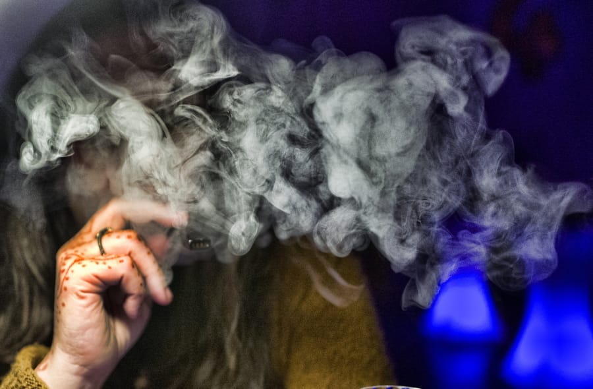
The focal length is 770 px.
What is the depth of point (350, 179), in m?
1.756
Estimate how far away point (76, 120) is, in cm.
170.5
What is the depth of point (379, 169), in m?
1.765
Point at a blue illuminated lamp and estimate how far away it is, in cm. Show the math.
Location: (464, 311)
Endpoints: (451, 341), (480, 271)
Apparent size = √((480 − 451)² + (341 − 271)²) = 76 px
Physical size ≈ 17.0 cm
Distance from the camera = focal length × physical size ÷ apparent size = 770 × 17.0 ÷ 76 = 172.2 cm
